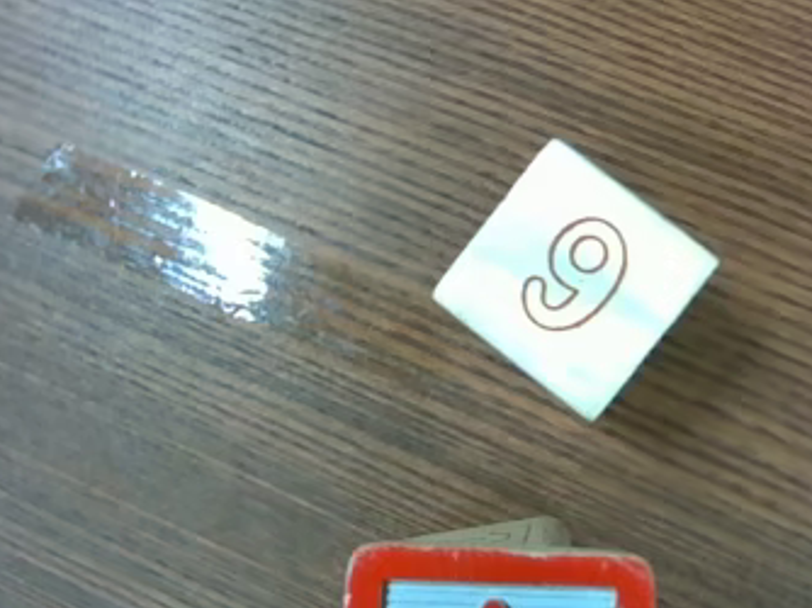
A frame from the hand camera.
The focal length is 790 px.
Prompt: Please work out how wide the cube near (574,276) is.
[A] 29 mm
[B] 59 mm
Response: [A] 29 mm

